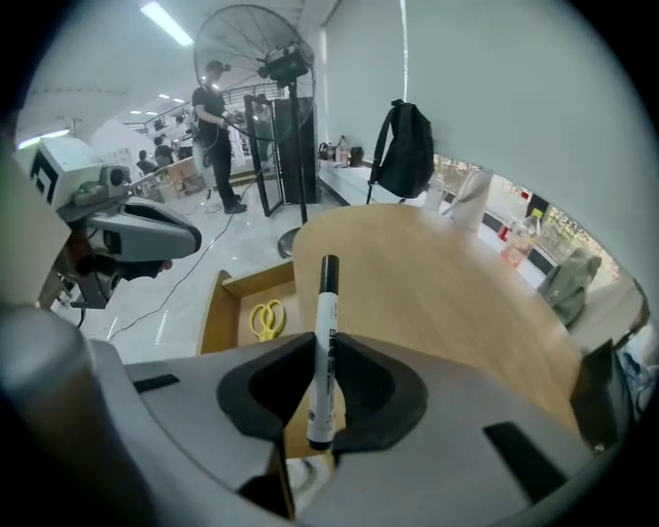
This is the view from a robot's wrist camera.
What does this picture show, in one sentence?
It shows a wide-angle view from a gripper holding an object near a table in a bright indoor workspace.
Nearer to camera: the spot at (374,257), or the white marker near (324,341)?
The white marker near (324,341).
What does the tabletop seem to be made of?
Light-colored wood
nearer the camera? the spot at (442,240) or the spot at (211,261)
The spot at (442,240).
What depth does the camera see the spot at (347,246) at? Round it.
Roughly 31 centimetres.
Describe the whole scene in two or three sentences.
A gripper with dark jaws holds a white and black marker in front of a rounded wooden table, with an open drawer holding yellow scissors. A large fan on a stand and a person in dark clothes are in the background on a shiny floor, and part of a robot arm is on the left. On the right, a black backpack, a bottle and other items are along a pale wall.
